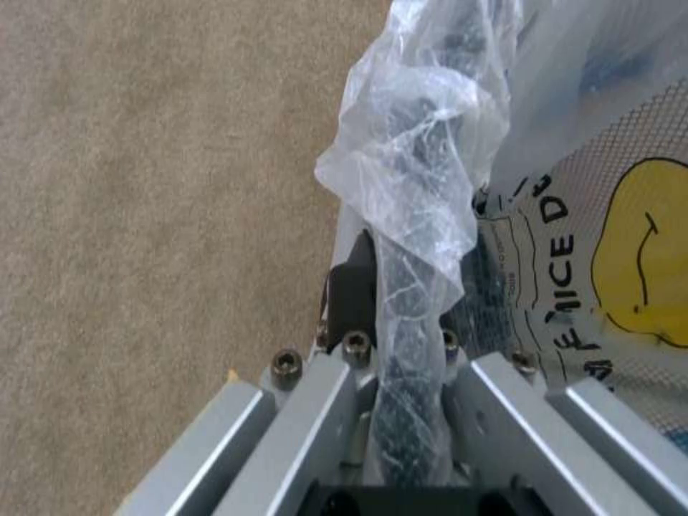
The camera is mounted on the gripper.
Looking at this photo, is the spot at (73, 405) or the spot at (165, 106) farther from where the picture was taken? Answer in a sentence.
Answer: Given the spot at (73, 405) and the spot at (165, 106), the farther one from the lens is the spot at (165, 106).
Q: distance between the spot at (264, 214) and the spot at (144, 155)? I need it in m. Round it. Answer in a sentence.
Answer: A string stretched from the spot at (264, 214) to the spot at (144, 155) would measure 0.15 meters.
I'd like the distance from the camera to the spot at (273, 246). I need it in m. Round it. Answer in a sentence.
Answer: The spot at (273, 246) appears at a camera distance of 0.40 meters.
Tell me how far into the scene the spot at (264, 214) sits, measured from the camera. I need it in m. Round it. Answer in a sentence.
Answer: Seen from the camera, the spot at (264, 214) lies at a depth of 0.41 meters.
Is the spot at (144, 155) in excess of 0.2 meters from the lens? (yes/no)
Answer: Yes.
